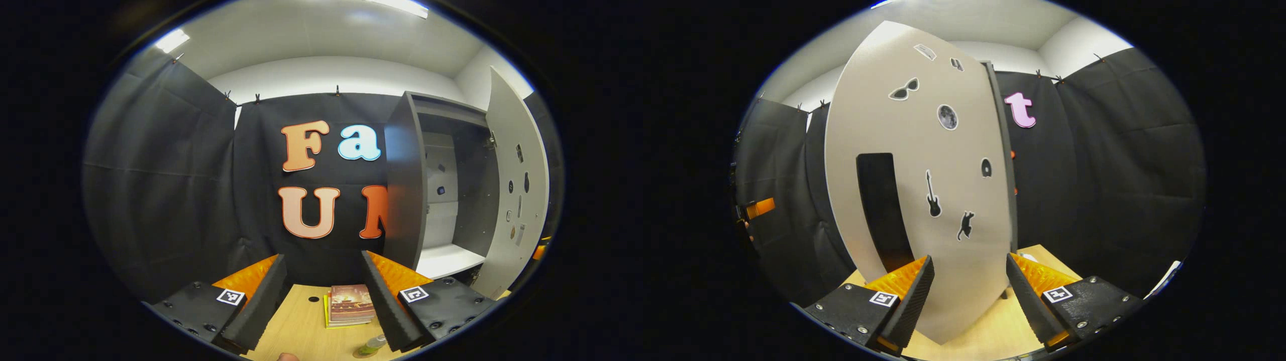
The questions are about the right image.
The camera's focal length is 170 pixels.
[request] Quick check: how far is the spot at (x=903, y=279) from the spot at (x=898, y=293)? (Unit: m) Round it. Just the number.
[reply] 0.02
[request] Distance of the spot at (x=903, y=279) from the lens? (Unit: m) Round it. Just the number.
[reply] 0.09
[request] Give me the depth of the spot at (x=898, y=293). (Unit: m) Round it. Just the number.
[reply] 0.08
